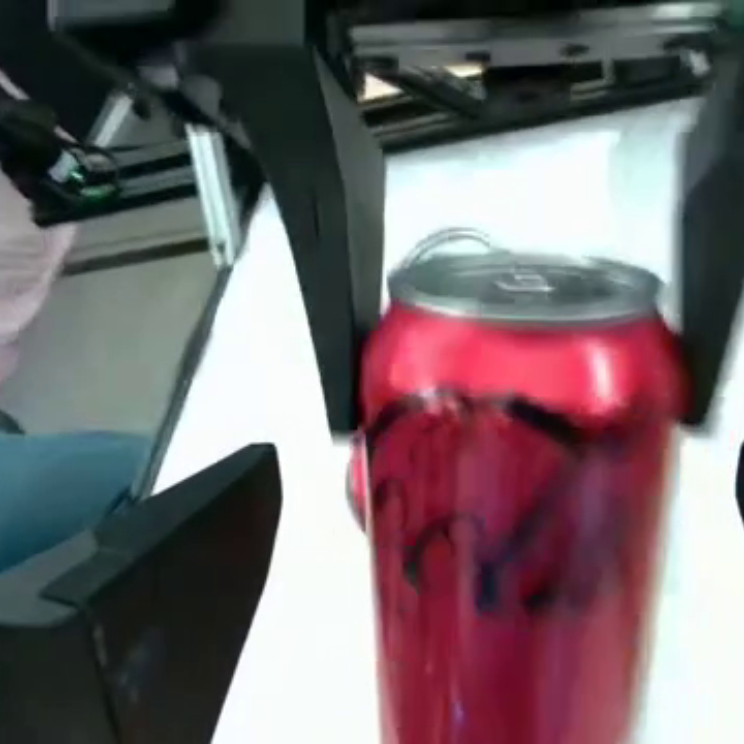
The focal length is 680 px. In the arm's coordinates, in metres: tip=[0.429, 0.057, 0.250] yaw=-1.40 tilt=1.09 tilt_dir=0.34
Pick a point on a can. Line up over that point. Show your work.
Can: at (515, 476)
Where the gripper would land: (523, 514)
Offset right in the image ≈ 0.001 m
Offset up in the image ≈ 0.005 m
Image right, in the arm's axes = (cos(yaw), sin(yaw)) = (cos(-1.40), sin(-1.40)) = (0.170, -0.985)
Image up, in the arm's axes = (-sin(yaw), cos(yaw)) = (0.985, 0.170)
Move = offset right × image right + offset up × image up = 0.001 × (0.170, -0.985) + 0.005 × (0.985, 0.170) = (0.005, 0.000) m
New position = tip + move = (0.429, 0.057) + (0.005, 0.000) = (0.434, 0.057) m
Distance to move = √(0.005² + 0.000²) = 0.005 m
Lined up before moving (within 0.02 m)? 0.005 < 0.02, so yes
